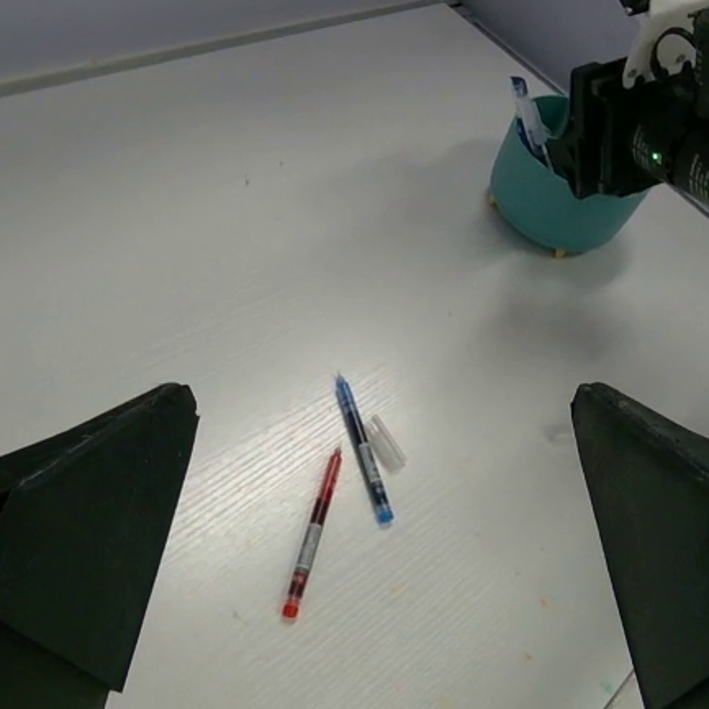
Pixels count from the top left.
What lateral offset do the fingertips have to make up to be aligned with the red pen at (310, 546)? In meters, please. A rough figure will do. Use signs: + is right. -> -0.06
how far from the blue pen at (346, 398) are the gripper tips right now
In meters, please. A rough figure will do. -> 0.34
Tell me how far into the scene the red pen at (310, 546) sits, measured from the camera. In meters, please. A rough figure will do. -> 0.41
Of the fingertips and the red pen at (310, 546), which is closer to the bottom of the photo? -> the red pen at (310, 546)
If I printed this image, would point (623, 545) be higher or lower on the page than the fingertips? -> lower
